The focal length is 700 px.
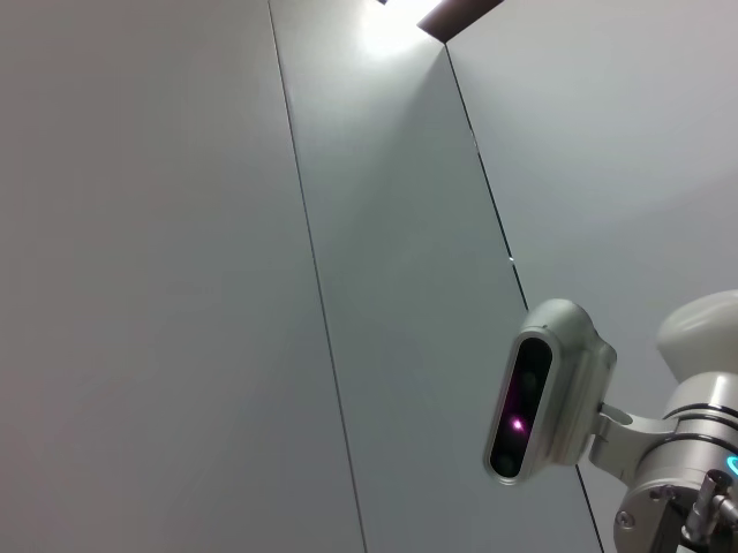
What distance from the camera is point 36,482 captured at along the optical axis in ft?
1.420

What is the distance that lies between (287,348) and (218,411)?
10.5 centimetres

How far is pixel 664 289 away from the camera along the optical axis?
892mm

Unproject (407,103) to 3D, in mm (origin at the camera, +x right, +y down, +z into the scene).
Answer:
(69, -262, 1042)

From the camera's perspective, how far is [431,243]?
91.6 cm

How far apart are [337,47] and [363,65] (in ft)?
0.167

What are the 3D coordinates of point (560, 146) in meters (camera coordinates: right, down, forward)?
(0.295, -0.197, 1.044)

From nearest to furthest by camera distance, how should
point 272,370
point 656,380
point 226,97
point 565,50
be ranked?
point 272,370 → point 226,97 → point 656,380 → point 565,50

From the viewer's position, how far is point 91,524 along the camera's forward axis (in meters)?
0.445

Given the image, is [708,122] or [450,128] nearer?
[708,122]

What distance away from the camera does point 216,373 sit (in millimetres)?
566

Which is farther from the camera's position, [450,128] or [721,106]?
[450,128]

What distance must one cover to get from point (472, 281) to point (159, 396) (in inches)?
20.78

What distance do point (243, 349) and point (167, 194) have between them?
15.1 centimetres

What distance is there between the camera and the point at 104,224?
0.551 metres

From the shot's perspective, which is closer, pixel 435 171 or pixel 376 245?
pixel 376 245

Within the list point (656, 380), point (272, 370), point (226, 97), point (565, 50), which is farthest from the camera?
point (565, 50)

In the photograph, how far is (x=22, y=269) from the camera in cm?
48.6

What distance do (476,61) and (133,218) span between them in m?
0.805

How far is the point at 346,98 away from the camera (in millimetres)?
915

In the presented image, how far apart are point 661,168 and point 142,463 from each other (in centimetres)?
75.0

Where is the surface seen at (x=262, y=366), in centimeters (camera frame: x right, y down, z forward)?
(-8.5, 7.5, 60.5)

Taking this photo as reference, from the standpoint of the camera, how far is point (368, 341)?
729mm
